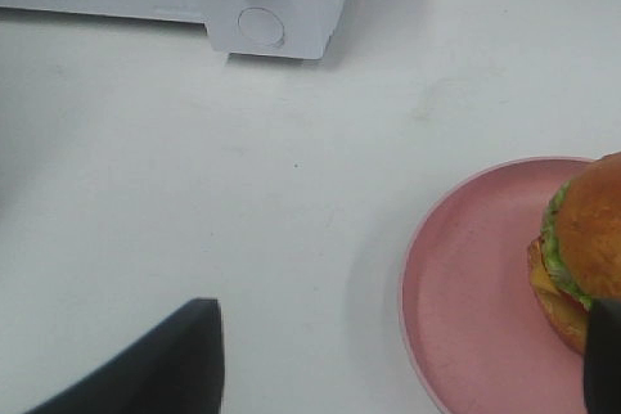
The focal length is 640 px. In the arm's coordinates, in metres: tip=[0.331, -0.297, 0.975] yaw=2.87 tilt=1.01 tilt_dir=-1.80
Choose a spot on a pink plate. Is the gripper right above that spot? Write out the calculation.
Pink plate: pixel (478, 328)
Going straight down, the gripper lands: below the picture
Error right in the picture ≈ 0.033 m
Error up in the picture ≈ 0.109 m
Picture right, in the arm's axes = (cos(yaw), sin(yaw)) = (cos(2.87), sin(2.87)) = (-0.963, 0.268)
Picture up, in the arm's axes = (-sin(yaw), cos(yaw)) = (-0.268, -0.963)
Move = error right · picture right + error up · picture up = 0.033 · (-0.963, 0.268) + 0.109 · (-0.268, -0.963) = (-0.061, -0.096) m
New position = tip + move = (0.331, -0.297) + (-0.061, -0.096) = (0.270, -0.393) m
Distance to move = √((-0.061)² + (-0.096)²) = 0.114 m
Lined up (within 0.02 m)? 0.114 ≥ 0.02, so no
